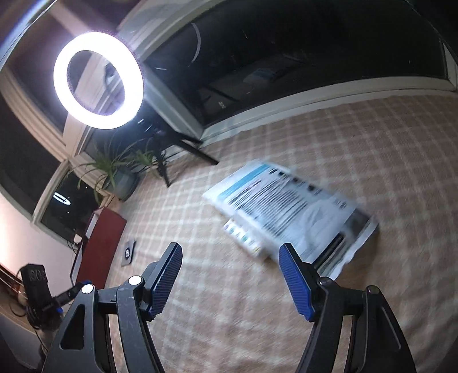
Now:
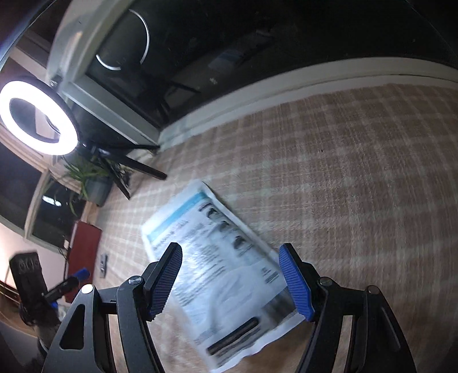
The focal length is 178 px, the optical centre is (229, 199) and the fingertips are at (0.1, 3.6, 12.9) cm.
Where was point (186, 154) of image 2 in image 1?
[238, 144]
